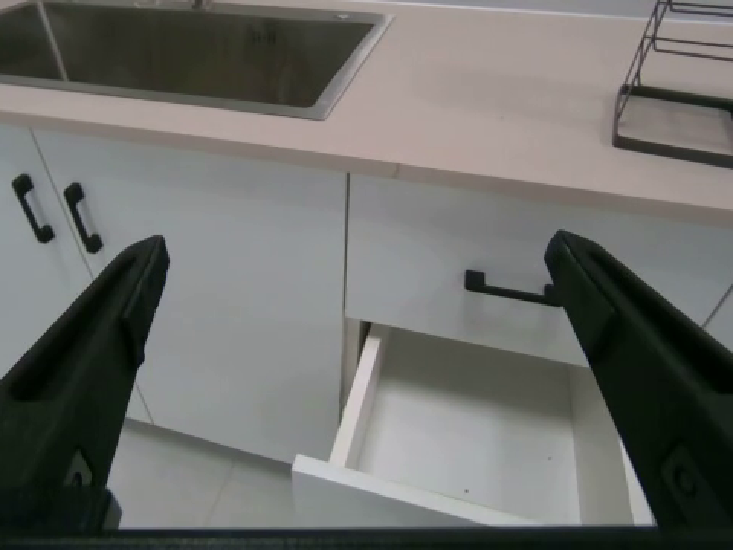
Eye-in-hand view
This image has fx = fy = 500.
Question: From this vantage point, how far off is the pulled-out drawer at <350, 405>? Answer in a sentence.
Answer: By my estimate, the pulled-out drawer at <350, 405> is 59.9 centimetres from the camera.

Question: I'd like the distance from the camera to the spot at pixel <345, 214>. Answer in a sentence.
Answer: The camera sees the spot at pixel <345, 214> at a depth of 54.5 centimetres.

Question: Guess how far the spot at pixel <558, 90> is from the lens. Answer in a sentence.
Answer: By my estimate, the spot at pixel <558, 90> is 63.8 centimetres from the camera.

